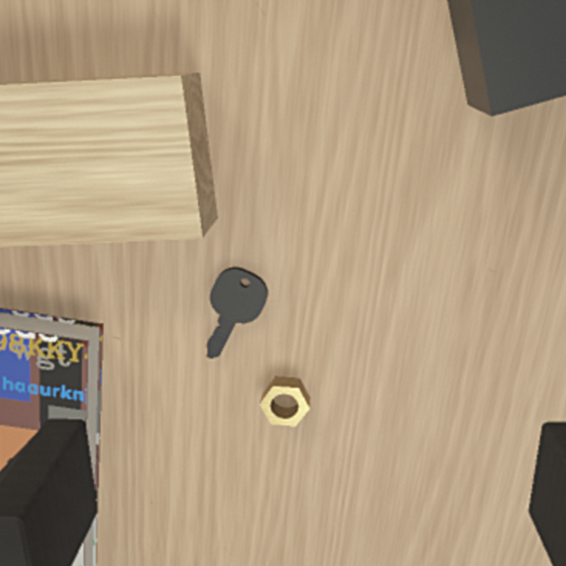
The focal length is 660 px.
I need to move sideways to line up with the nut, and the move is 0.7 in left.
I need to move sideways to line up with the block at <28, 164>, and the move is 4.0 in left.
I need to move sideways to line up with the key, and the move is 1.4 in left.
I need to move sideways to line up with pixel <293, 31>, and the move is 0.3 in left.
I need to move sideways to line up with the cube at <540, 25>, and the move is 2.7 in right.
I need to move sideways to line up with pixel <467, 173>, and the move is 2.3 in right.
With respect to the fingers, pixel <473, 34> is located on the right.
